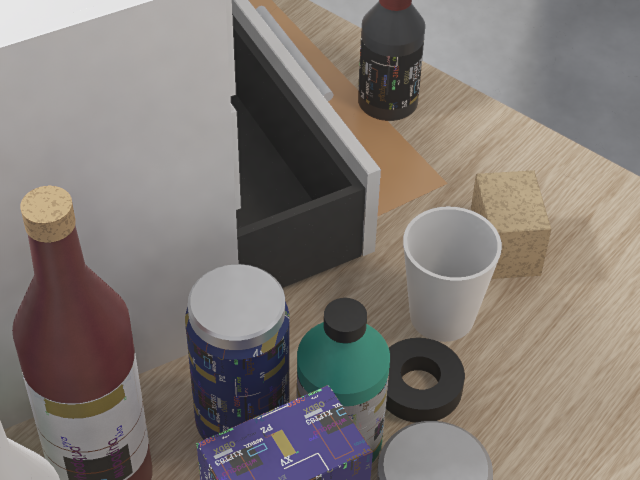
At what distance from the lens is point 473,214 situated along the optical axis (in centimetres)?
104.9

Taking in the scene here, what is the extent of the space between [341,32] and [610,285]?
40.2 cm

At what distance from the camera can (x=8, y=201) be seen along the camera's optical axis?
0.853 meters

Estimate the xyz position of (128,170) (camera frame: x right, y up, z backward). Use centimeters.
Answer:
(-13.0, 4.7, -88.8)

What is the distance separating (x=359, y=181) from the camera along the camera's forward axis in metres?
1.068

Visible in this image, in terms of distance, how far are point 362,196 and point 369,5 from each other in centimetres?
185.8

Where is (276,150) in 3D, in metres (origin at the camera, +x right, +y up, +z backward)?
(-0.040, 0.082, -1.206)

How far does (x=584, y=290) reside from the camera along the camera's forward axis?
112.0 centimetres

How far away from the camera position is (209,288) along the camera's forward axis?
3.024 ft

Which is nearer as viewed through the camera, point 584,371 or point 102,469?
point 102,469

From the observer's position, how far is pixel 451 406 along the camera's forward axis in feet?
3.369

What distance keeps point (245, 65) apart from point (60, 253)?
1.509 feet

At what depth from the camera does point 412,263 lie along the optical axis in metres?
1.016

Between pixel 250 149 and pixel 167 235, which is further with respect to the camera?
pixel 250 149

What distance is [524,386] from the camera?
105.3 cm

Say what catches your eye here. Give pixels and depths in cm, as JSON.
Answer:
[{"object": "jar", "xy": [237, 347], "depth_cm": 90.1}, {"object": "box", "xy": [514, 220], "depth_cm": 108.9}]

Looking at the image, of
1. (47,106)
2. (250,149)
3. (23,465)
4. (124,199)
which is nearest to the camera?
(23,465)

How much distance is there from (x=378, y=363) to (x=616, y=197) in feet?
1.235
